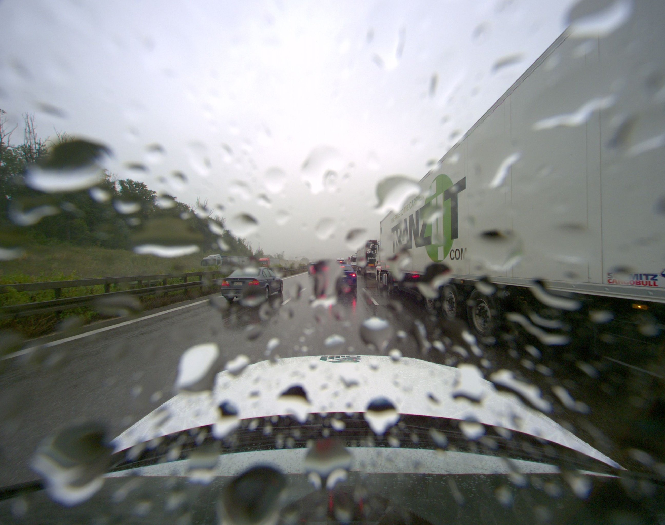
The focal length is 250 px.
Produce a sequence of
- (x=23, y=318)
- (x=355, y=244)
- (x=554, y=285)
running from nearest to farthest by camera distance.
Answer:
(x=554, y=285) < (x=23, y=318) < (x=355, y=244)

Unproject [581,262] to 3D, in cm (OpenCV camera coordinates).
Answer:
(243, 2, 247)

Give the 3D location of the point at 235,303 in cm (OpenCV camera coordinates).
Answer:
(-389, 161, 949)

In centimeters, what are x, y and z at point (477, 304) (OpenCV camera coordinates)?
(259, 80, 459)

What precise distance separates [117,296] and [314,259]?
96.5 ft

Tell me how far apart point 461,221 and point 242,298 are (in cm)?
779

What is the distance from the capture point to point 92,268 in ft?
107

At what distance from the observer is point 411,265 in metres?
8.61

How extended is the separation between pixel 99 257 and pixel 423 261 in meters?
48.7

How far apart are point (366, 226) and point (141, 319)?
2170cm

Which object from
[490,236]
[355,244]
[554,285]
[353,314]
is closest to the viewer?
[554,285]

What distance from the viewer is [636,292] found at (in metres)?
2.06

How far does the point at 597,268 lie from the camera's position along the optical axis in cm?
242

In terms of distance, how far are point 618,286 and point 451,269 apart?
10.8 ft

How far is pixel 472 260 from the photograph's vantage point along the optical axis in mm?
4558

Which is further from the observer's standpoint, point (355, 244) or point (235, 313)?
point (355, 244)

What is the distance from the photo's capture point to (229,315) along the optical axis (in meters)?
9.35

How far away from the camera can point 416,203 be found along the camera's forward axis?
796cm

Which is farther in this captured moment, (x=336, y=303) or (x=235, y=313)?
(x=336, y=303)

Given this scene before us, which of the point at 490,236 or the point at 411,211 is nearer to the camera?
the point at 490,236

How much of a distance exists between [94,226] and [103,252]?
26432 millimetres

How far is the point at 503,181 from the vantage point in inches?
146

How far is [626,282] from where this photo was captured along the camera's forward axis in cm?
208
